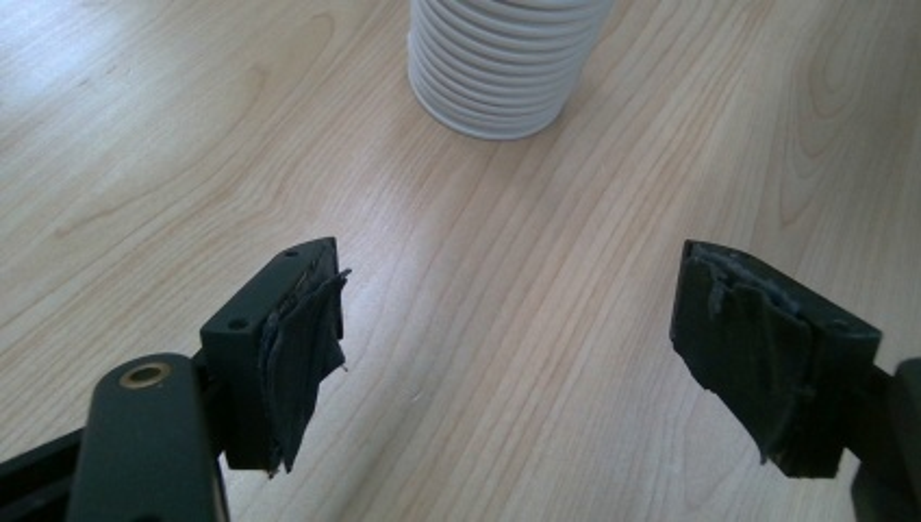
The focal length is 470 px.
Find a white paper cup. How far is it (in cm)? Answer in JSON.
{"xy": [500, 51], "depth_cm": 15.8}
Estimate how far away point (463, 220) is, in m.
0.18
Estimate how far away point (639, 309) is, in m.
0.18
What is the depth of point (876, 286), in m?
0.20
